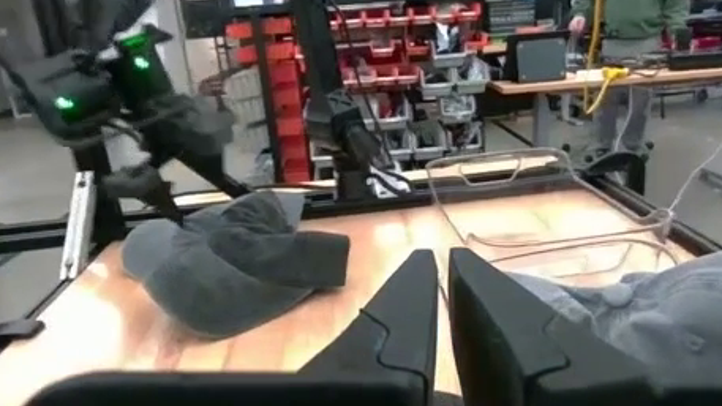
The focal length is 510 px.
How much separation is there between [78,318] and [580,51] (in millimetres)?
2554

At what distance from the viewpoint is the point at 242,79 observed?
2.855 m

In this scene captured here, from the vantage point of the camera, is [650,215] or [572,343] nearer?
[572,343]

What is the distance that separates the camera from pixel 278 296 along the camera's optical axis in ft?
1.730

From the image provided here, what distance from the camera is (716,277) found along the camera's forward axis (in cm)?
23.9

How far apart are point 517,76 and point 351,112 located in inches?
72.19

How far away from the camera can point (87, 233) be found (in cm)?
71.1

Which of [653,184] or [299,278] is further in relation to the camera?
[653,184]

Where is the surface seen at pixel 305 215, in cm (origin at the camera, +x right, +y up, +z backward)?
(-8.1, -1.8, -76.3)

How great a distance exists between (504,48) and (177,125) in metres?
2.134

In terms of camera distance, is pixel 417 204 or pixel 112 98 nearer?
pixel 112 98

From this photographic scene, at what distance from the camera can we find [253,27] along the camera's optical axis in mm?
2659

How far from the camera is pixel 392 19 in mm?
2261

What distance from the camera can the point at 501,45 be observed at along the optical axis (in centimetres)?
238.4

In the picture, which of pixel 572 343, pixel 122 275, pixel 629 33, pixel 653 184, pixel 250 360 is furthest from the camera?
pixel 653 184

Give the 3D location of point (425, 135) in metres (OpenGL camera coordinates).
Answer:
(0.322, 0.336, -2.487)

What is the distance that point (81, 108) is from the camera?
0.509 metres

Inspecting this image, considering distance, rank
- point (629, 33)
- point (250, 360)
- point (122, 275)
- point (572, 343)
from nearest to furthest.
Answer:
1. point (572, 343)
2. point (250, 360)
3. point (122, 275)
4. point (629, 33)

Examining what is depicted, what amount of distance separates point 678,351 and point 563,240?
1.284 feet

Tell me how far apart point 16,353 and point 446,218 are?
514 millimetres

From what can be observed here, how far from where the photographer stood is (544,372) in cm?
5.8

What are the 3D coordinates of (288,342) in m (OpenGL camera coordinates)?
(-0.066, -0.128, -0.480)

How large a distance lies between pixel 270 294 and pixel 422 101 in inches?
79.63
